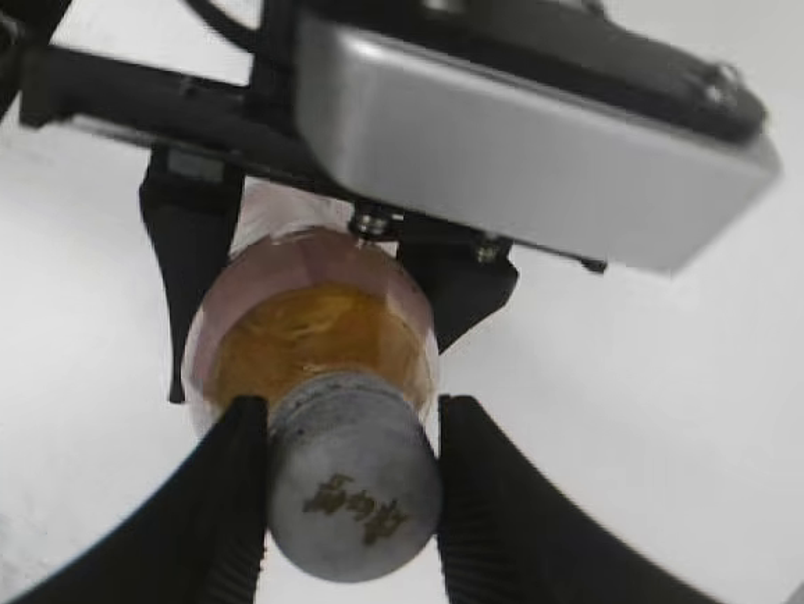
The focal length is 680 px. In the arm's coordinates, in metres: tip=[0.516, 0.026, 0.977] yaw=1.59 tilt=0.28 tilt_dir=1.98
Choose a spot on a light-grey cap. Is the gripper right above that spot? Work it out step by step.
Light-grey cap: pixel (352, 494)
Spot straight below the gripper: (355, 451)
Gap right in the image ≈ -0.004 m
Gap up in the image ≈ 0.002 m
Image right, in the arm's axes = (cos(yaw), sin(yaw)) = (cos(1.59), sin(1.59)) = (-0.019, 1.000)
Image up, in the arm's axes = (-sin(yaw), cos(yaw)) = (-1.000, -0.019)
Move = gap right × image right + gap up × image up = -0.004 × (-0.019, 1.000) + 0.002 × (-1.000, -0.019) = (-0.002, -0.004) m
New position = tip + move = (0.516, 0.026) + (-0.002, -0.004) = (0.514, 0.022) m
Distance to move = √((-0.002)² + (-0.004)²) = 0.004 m
Lined up (within 0.02 m)? 0.004 < 0.02, so yes
